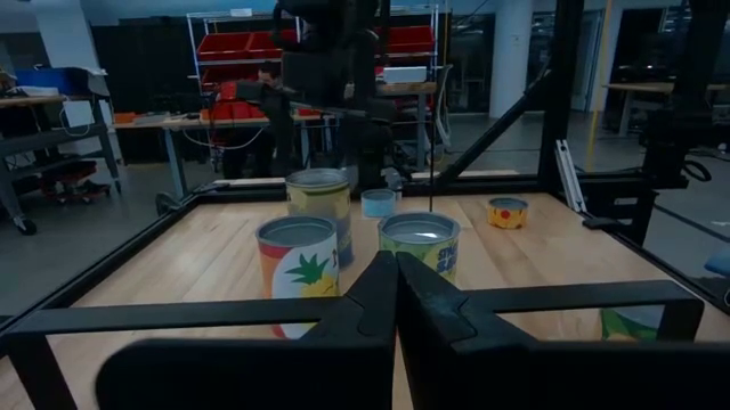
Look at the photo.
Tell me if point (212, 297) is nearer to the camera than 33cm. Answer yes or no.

No.

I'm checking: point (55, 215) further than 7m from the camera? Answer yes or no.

No.

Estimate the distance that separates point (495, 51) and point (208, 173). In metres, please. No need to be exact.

Around 3.97m.

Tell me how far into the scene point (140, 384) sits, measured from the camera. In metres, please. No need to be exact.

Around 0.04m.

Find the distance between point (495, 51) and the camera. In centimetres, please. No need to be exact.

Around 474cm.

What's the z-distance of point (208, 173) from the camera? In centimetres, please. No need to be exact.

Around 454cm.

